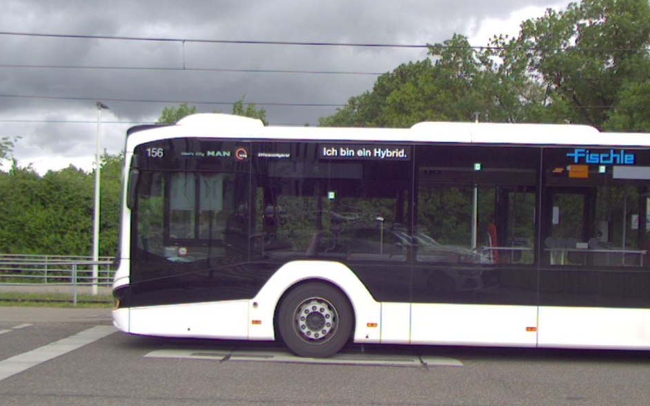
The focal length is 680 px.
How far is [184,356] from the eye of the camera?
8552 mm

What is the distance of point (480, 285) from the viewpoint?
28.3 feet

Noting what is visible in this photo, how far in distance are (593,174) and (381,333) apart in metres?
4.44

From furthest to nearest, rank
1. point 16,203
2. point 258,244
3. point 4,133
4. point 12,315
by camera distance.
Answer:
point 4,133, point 16,203, point 12,315, point 258,244

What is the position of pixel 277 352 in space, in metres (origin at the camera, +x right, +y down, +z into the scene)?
(-0.62, 1.87, 8.78)

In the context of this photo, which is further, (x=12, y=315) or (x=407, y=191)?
(x=12, y=315)

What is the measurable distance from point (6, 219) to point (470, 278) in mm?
25176

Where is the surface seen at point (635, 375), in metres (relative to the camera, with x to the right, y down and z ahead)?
(3.57, 1.92, 7.73)

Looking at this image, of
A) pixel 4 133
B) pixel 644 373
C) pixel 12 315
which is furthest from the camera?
pixel 4 133

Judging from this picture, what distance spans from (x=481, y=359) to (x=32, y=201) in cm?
2468

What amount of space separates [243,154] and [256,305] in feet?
6.11

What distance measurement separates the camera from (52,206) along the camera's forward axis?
28853 millimetres

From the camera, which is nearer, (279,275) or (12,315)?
(279,275)

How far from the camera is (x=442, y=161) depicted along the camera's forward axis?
8750 mm

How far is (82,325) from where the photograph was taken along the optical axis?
35.7 feet

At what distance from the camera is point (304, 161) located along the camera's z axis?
8.78 meters

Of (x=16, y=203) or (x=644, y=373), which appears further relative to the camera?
(x=16, y=203)

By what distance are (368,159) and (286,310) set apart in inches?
84.4

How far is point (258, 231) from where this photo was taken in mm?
10481

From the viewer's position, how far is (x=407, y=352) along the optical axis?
29.3 feet

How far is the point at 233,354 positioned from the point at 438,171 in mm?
4249

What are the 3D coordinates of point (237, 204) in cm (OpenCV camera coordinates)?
(-112, 1, 883)

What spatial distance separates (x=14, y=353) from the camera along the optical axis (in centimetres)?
834
